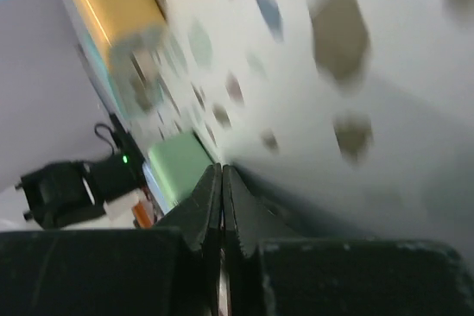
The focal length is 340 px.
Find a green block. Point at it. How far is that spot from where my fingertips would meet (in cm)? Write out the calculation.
Where the fingertips would meet: at (222, 173), depth ~ 14.9 cm
Green block: at (176, 166), depth ~ 16.9 cm
Forward = object depth - fingertip depth = 16.9 - 14.9 = 2.0 cm
Right of the fingertips ~ -2.3 cm
Down from the fingertips ~ -0.1 cm
Total distance = sqrt(forward**2 + right**2 + down**2) = sqrt(2.0**2 + (-2.3)**2 + (-0.1)**2) = 3.0 cm
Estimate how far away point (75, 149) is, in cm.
79.5
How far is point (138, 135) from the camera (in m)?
0.406
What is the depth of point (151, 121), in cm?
28.2
